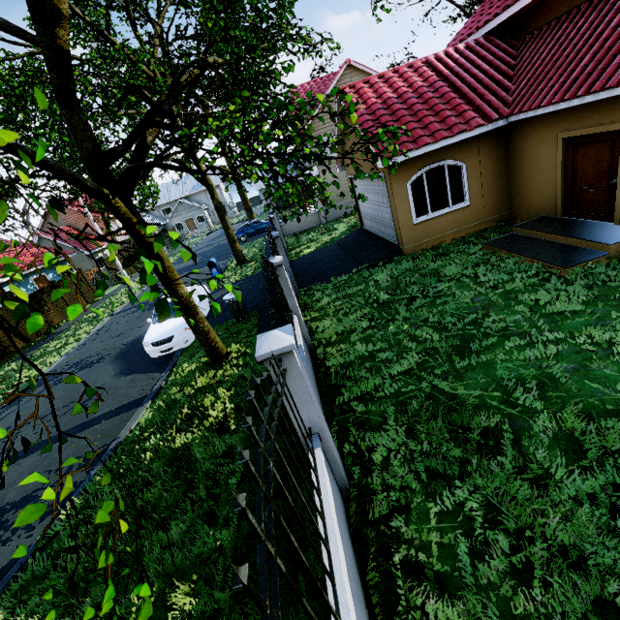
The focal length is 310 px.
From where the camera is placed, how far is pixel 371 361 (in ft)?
22.3

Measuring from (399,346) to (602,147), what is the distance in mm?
6726

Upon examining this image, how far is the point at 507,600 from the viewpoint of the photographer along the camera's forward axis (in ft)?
9.59

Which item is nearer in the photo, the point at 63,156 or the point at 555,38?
the point at 63,156

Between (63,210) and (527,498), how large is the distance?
17.0ft

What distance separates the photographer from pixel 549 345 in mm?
5359

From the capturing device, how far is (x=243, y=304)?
1081cm

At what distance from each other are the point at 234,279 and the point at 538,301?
44.9 feet

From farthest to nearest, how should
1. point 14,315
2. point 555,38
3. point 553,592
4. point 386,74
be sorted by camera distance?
point 386,74 > point 555,38 > point 553,592 > point 14,315

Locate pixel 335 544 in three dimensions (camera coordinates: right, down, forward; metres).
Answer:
(0.22, 2.00, 2.63)

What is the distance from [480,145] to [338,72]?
17.0 m

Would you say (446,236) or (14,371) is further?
(14,371)

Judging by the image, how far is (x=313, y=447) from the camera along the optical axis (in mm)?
3480

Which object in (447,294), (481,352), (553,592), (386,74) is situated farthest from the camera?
(386,74)

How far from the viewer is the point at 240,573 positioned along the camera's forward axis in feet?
3.43

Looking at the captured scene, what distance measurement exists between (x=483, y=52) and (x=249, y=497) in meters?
14.9

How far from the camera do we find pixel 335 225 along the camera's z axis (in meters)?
20.7

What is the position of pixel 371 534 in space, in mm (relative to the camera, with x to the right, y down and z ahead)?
(692, 2522, 3486)

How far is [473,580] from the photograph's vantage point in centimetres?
289

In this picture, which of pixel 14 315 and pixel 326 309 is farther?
pixel 326 309

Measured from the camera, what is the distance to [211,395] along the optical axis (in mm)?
7301

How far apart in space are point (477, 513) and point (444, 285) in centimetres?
586

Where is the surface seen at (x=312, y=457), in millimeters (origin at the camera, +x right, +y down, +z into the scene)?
(26, 1570, 3295)
